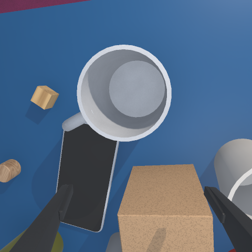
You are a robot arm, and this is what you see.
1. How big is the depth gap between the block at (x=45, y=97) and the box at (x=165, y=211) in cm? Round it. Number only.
8
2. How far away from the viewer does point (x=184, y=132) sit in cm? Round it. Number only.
25
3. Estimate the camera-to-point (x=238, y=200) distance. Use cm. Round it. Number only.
22
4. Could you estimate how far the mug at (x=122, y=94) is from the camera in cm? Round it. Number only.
24
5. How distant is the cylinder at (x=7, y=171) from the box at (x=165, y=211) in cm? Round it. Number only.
20
